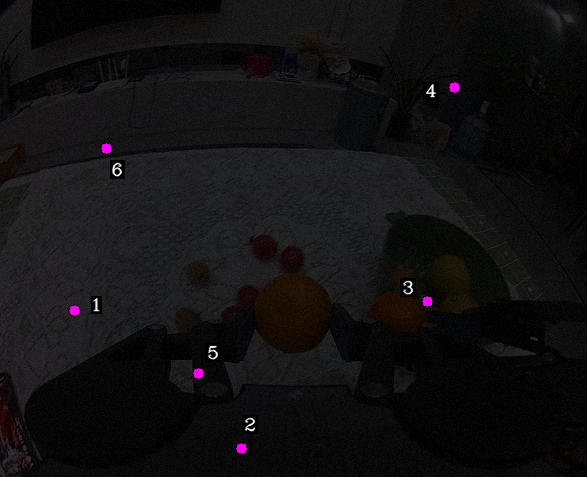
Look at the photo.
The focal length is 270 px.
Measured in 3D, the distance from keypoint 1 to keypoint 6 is 138.2 cm.
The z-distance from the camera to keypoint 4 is 182.8 cm.
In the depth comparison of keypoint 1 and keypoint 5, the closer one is keypoint 5.
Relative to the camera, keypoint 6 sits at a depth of 119.3 cm.
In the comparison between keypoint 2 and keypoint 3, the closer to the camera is keypoint 2.
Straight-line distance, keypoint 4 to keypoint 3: 242.3 cm.
